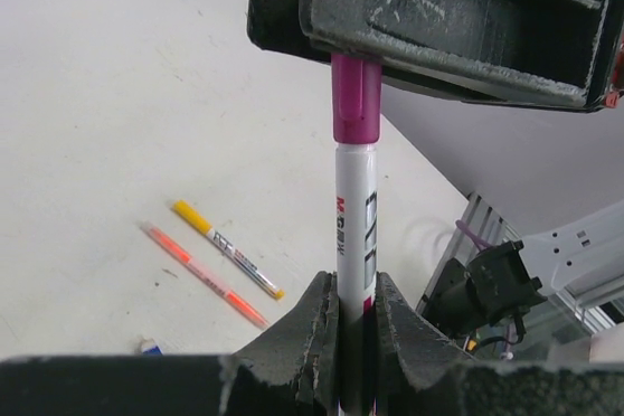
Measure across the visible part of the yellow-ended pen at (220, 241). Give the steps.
Real size ≈ 14.2 cm
Edges: (176, 202), (282, 296)
Size in the image = √((282 − 176)² + (296 − 202)²) = 142 px
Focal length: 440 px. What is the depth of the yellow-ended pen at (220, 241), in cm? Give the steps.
Distance = focal length × real size / size in the image = 440 × 14.2 / 142 = 44.0 cm
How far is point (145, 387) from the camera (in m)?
0.032
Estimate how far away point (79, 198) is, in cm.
38.8
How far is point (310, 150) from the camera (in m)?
0.603
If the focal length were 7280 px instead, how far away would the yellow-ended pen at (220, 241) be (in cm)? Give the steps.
Distance = focal length × real size / size in the image = 7280 × 14.2 / 142 = 728.0 cm
